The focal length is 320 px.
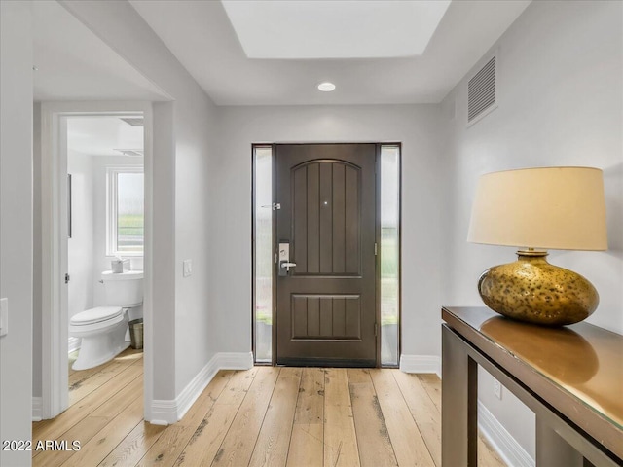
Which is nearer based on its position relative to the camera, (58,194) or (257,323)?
(58,194)

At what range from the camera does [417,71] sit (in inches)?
91.8

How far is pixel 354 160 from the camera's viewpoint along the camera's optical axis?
2994mm

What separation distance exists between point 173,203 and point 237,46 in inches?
42.2

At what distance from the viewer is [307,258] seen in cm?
303

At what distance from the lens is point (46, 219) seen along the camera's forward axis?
222cm

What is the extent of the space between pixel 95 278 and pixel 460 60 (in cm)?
429

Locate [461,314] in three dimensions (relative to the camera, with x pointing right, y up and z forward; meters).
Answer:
(0.60, -0.33, 1.31)

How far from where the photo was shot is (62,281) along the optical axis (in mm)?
2293

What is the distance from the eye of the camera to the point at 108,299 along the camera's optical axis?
350cm

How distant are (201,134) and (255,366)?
213 centimetres

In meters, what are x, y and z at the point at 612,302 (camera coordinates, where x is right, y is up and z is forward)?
(1.11, -0.25, 1.20)

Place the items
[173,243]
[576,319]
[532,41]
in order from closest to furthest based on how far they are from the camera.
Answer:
1. [576,319]
2. [532,41]
3. [173,243]

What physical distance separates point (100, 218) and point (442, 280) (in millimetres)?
3889

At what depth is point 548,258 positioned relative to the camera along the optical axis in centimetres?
155

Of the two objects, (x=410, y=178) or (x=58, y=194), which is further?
(x=410, y=178)

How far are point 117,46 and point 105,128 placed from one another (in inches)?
67.1

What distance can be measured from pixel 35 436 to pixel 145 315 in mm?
952

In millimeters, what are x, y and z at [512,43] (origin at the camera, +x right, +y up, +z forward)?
(1116, 1057, 1805)

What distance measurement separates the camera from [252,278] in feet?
10.0

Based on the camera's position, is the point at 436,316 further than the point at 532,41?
Yes

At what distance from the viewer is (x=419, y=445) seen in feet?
6.38

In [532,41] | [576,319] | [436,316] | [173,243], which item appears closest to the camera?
[576,319]
